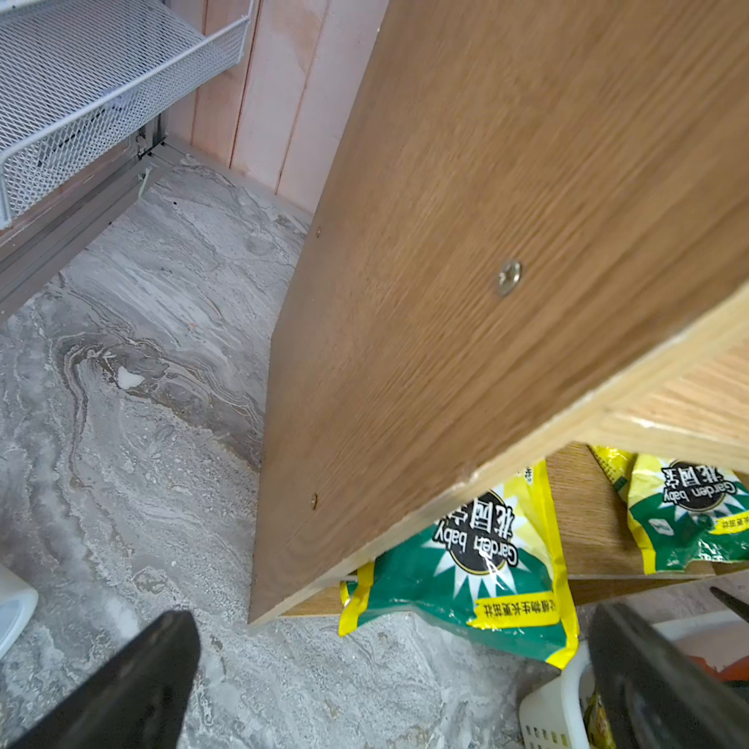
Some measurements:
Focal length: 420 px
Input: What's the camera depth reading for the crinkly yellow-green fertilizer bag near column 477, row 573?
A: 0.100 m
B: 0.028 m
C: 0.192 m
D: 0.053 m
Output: C
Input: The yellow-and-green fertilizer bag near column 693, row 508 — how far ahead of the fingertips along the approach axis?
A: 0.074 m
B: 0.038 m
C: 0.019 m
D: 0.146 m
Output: D
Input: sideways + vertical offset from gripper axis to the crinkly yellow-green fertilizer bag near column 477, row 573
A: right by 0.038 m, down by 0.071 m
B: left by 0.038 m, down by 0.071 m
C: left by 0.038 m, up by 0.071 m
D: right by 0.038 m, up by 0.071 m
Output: A
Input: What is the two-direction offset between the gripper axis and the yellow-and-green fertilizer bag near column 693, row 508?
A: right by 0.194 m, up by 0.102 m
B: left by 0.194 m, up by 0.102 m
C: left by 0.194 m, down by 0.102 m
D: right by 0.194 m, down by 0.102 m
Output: D
